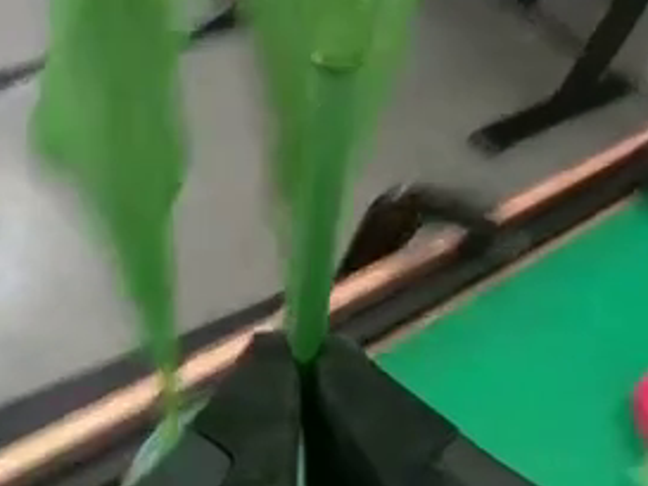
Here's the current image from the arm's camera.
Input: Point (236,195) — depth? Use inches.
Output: about 69.2 in
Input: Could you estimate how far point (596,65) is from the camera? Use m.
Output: about 2.213 m
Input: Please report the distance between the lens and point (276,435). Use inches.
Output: about 2.9 in
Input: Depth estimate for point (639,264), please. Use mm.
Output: about 484 mm
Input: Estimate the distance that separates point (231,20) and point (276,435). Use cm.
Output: about 229.6 cm
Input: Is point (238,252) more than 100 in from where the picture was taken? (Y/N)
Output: N
